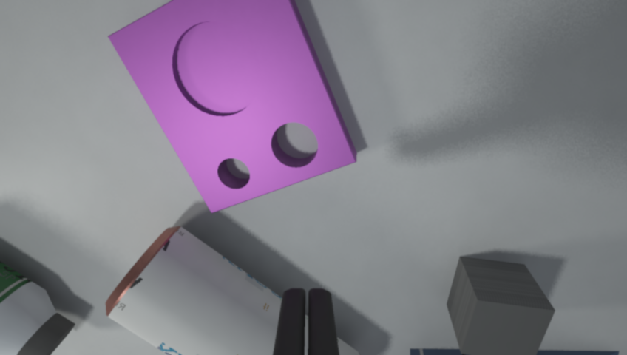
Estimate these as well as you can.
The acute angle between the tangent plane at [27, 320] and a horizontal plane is 73 deg.
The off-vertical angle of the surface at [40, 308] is 10 deg.
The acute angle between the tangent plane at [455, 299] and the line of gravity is 0 deg.
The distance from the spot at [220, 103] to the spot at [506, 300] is 16 centimeters.
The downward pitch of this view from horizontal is 66 deg.
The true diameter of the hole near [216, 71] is 4 centimeters.
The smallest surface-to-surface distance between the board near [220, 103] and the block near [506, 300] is 8 centimeters.
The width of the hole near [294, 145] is 2 centimeters.
